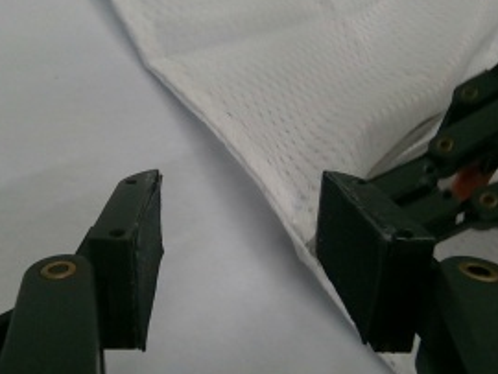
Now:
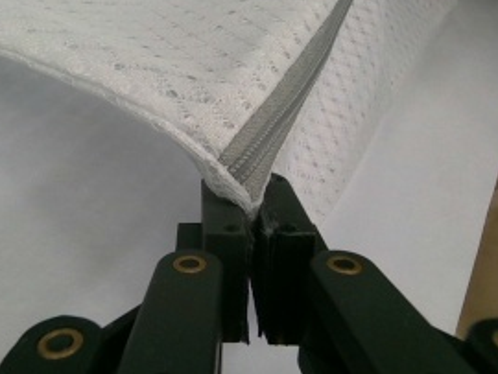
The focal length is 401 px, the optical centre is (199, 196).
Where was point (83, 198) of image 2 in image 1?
[251, 250]
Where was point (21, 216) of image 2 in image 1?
[209, 252]
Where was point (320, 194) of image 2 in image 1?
hidden
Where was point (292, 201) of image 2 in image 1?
on the gripper
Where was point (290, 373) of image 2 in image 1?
out of view
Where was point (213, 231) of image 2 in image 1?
on the gripper
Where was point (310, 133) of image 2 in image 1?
hidden
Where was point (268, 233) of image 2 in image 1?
on the gripper
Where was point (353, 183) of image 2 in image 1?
hidden
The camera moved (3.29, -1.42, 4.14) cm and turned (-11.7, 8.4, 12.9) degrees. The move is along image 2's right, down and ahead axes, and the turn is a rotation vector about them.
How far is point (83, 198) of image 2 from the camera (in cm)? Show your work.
Match in image 1: (251, 250)
Lens distortion: small
Without the rotation = (251, 250) rotated by (11.7, -8.4, -12.9) degrees = (194, 162)
Parallax in x = 194 − 83 = 111 px
Pixels from centre = 194 − 199 = -5 px
Depth = (focal length × move right − pixels from centre × move ahead) ÷ parallax = (401 × 3.29 − (-5) × 4.14) ÷ 111 = (1319.29 − (-20.7)) ÷ 111 = 1339.99 ÷ 111 = 12.1 cm
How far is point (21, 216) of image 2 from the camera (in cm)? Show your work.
Match in image 1: (209, 252)
Lens distortion: small
Without the rotation = (209, 252) rotated by (11.7, -8.4, -12.9) degrees = (153, 173)
Parallax in x = 153 − 21 = 132 px
Pixels from centre = 153 − 199 = -46 px
Depth = (focal length × move right − pixels from centre × move ahead) ÷ parallax = (401 × 3.29 − (-46) × 4.14) ÷ 132 = (1319.29 − (-190.44)) ÷ 132 = 1509.73 ÷ 132 = 11.4 cm
